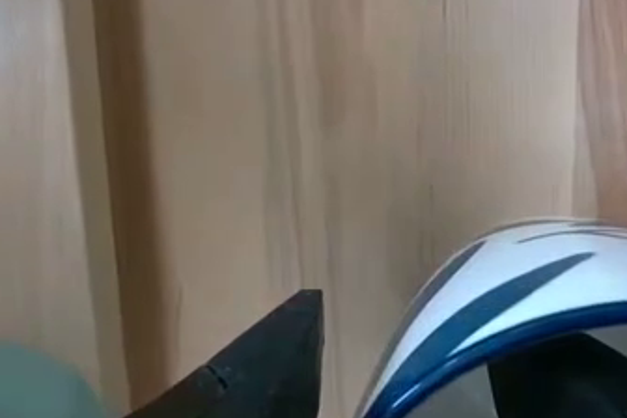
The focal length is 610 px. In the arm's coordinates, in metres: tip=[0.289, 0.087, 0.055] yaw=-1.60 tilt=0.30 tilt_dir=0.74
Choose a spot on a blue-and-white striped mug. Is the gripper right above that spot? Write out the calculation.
Blue-and-white striped mug: at (598, 301)
Going straight down, the gripper lands at: (412, 318)
Offset right in the image ≈ 0.026 m
Offset up in the image ≈ 0.014 m
Image right, in the arm's axes = (cos(yaw), sin(yaw)) = (cos(-1.60), sin(-1.60)) = (-0.029, -1.000)
Image up, in the arm's axes = (-sin(yaw), cos(yaw)) = (1.000, -0.029)
Move = offset right * image right + offset up * image up = 0.026 * (-0.029, -1.000) + 0.014 * (1.000, -0.029) = (0.013, -0.026) m
Goal = tip + move = (0.289, 0.087) + (0.013, -0.026) = (0.302, 0.061) m
Distance to move = sqrt(0.013^2 + (-0.026)^2) = 0.029 m
Lined up (within 0.02 m)? 0.029 >= 0.02, so no
